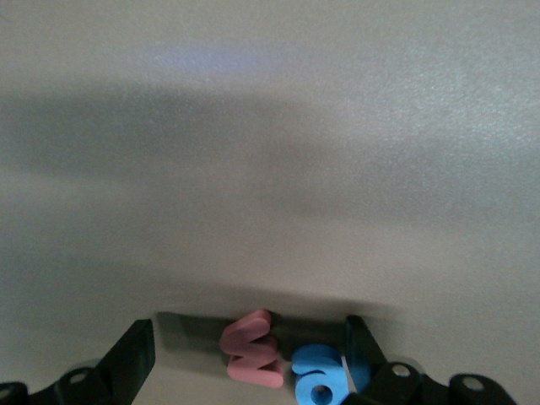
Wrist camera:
the light blue letter at pixel <320, 384> camera distance	14 centimeters
width (the pink-red letter at pixel <252, 358>)	2 centimeters
the pink-red letter at pixel <252, 358> to the light blue letter at pixel <320, 384> straight line	3 centimeters
